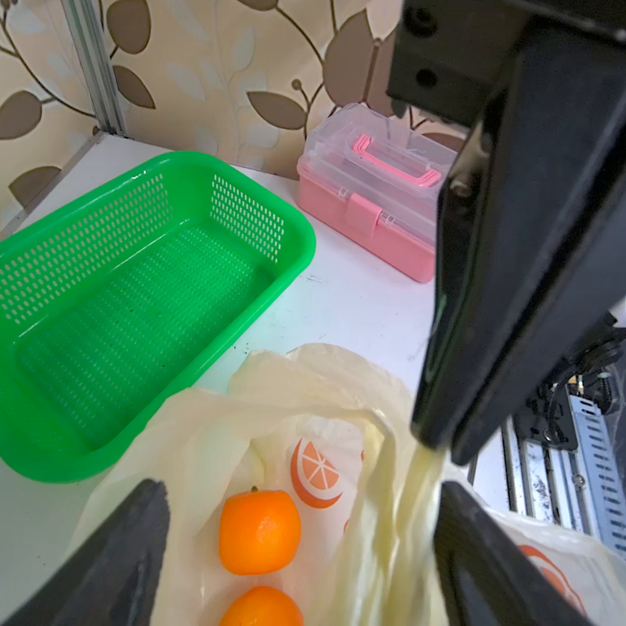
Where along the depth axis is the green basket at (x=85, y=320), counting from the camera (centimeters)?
47.8 cm or so.
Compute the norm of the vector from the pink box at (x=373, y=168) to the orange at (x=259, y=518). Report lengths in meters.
It comes to 0.419 m.
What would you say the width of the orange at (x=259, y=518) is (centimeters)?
About 7.2 cm, judging by the image.
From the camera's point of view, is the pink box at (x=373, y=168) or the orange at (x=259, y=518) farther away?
The pink box sits farther back.
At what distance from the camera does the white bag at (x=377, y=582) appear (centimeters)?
That's 9.7 cm.
